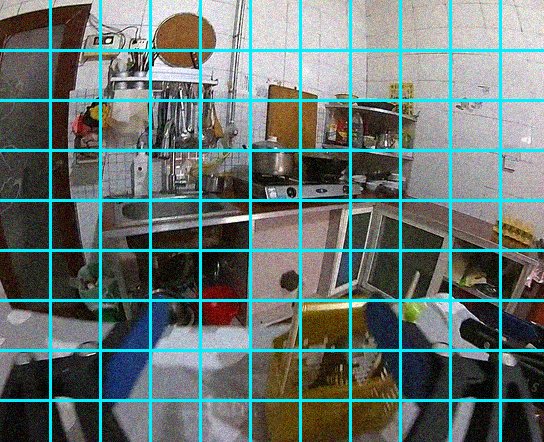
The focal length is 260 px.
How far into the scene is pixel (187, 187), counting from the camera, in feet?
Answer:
~4.6 ft.
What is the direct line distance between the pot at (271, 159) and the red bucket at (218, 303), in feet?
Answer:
~2.6 ft.
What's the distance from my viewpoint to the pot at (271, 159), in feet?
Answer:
~4.3 ft.
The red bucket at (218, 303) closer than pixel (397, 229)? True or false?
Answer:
True.
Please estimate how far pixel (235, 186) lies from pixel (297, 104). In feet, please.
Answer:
~2.6 ft.
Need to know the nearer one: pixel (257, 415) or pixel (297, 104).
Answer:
Pixel (257, 415).
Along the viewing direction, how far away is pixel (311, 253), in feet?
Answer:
~4.8 ft.
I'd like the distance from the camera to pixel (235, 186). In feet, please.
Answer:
~4.7 ft.
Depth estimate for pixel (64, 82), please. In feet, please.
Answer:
~2.9 ft.
